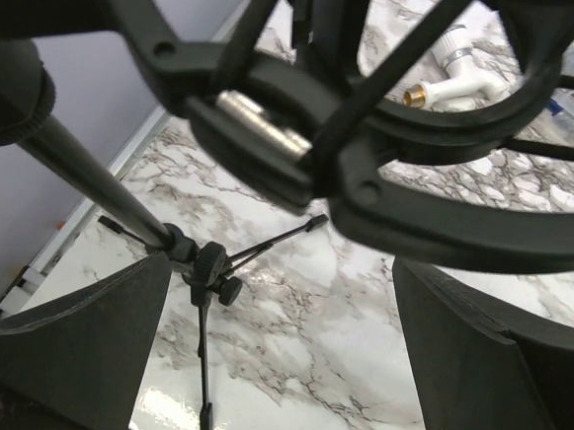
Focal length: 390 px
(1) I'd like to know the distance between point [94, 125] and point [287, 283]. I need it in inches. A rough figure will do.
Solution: 9 in
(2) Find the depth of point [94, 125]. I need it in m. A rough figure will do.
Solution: 0.37 m
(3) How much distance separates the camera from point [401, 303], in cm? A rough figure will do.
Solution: 14 cm
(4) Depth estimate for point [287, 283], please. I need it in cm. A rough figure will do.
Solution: 34 cm
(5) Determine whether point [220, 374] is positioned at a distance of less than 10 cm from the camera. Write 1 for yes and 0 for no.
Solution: 0
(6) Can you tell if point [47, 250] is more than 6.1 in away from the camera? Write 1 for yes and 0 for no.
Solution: 1
